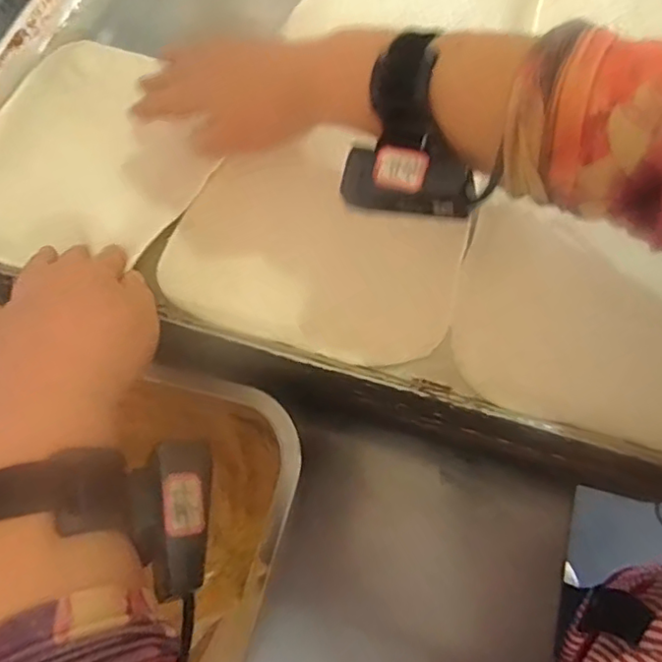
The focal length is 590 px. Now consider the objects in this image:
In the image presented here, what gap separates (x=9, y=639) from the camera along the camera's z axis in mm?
242

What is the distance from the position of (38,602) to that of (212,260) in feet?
0.721

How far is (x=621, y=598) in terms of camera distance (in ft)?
1.245

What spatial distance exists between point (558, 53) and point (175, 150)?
0.941 ft

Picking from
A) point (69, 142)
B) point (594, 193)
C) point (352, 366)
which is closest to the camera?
point (594, 193)

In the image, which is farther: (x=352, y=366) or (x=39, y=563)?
(x=352, y=366)

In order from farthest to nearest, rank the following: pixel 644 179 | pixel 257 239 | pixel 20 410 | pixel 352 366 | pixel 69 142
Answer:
pixel 69 142
pixel 257 239
pixel 352 366
pixel 20 410
pixel 644 179

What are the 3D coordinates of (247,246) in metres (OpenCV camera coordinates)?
(-0.054, -0.061, 0.410)

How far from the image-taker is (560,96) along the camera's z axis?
9.46 inches

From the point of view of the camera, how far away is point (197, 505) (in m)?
0.319

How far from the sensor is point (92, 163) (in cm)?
44.7

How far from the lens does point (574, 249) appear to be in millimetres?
367

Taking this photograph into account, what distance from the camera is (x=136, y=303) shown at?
354mm

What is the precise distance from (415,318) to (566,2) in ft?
0.935

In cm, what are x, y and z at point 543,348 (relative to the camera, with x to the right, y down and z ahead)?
(13.5, 0.9, 36.1)

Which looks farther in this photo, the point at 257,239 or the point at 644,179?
the point at 257,239

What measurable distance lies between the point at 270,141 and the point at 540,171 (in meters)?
0.164

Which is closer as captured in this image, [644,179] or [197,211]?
[644,179]

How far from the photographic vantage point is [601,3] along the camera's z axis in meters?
0.421

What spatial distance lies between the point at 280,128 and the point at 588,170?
178 mm

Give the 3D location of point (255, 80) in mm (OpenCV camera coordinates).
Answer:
(-42, -147, 334)

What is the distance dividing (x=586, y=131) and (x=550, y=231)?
137mm

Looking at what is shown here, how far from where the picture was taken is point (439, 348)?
0.366m
